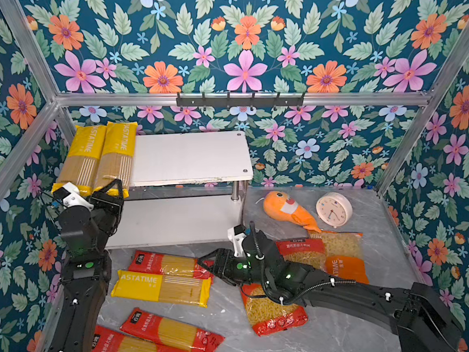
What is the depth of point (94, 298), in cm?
53.9
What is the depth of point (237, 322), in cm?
89.1
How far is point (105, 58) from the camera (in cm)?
86.5
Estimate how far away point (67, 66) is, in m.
0.883
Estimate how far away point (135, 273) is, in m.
0.965
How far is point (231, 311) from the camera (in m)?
0.913
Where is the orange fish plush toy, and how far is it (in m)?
(277, 203), 1.066 m
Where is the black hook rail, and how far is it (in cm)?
(204, 102), 93.5 cm
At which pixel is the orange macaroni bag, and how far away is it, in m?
(343, 256), 0.983 m
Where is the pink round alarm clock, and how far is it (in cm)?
(335, 208), 105.7 cm
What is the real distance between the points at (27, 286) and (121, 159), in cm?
47.2
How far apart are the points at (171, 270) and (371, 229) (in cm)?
73.8
